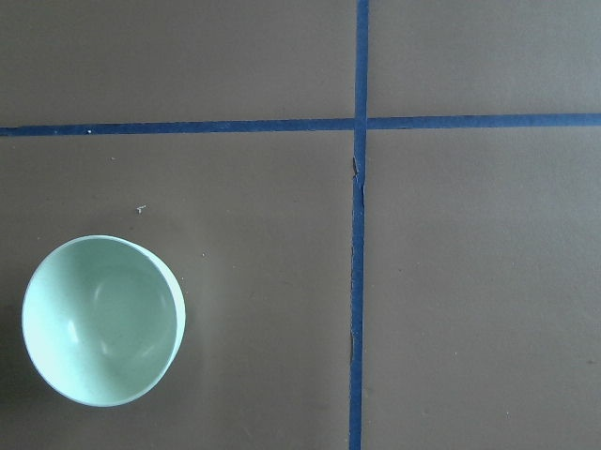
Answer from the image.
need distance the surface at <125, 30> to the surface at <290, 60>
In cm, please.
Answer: 16.1 centimeters.
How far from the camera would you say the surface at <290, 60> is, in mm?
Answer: 382 millimeters.
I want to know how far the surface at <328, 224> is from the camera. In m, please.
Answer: 0.376 meters.
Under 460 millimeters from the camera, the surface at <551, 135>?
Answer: Yes.
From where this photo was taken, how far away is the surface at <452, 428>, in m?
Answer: 0.359 meters.
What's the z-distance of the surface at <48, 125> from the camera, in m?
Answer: 0.415 meters.
